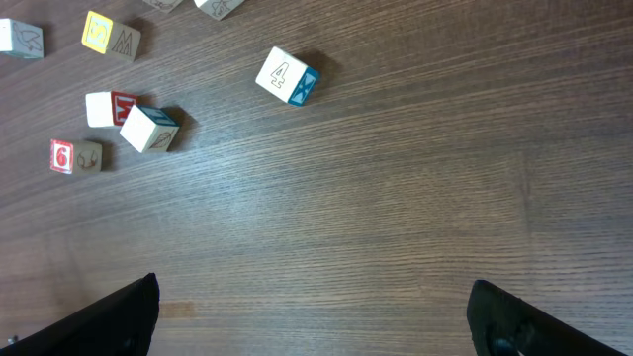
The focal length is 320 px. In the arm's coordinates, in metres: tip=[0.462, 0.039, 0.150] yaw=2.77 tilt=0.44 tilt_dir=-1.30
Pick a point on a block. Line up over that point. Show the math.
Block: at (287, 77)
Where the gripper would land: (371, 206)
Gap right in the picture ≈ -0.058 m
Gap up in the picture ≈ 0.094 m
Picture right, in the arm's axes = (cos(yaw), sin(yaw)) = (cos(2.77), sin(2.77)) = (-0.932, 0.363)
Picture up, in the arm's axes = (-sin(yaw), cos(yaw)) = (-0.363, -0.932)
Move = gap right × picture right + gap up × picture up = -0.058 × (-0.932, 0.363) + 0.094 × (-0.363, -0.932) = (0.020, -0.109) m
Target = tip + move = (0.462, 0.039) + (0.020, -0.109) = (0.482, -0.070) m
Distance to move = √(0.020² + (-0.109)²) = 0.111 m
Lined up before the move (within 0.02 m)? 0.111 ≥ 0.02, so no
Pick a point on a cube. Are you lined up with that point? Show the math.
Cube: at (21, 35)
Where the gripper would land: (371, 206)
Gap right in the picture ≈ -0.345 m
Gap up in the picture ≈ 0.156 m
Picture right, in the arm's axes = (cos(yaw), sin(yaw)) = (cos(2.77), sin(2.77)) = (-0.932, 0.363)
Picture up, in the arm's axes = (-sin(yaw), cos(yaw)) = (-0.363, -0.932)
Move = gap right × picture right + gap up × picture up = -0.345 × (-0.932, 0.363) + 0.156 × (-0.363, -0.932) = (0.265, -0.271) m
Target = tip + move = (0.462, 0.039) + (0.265, -0.271) = (0.727, -0.232) m
Distance to move = √(0.265² + (-0.271)²) = 0.379 m
Lined up (within 0.02 m)? 0.379 ≥ 0.02, so no
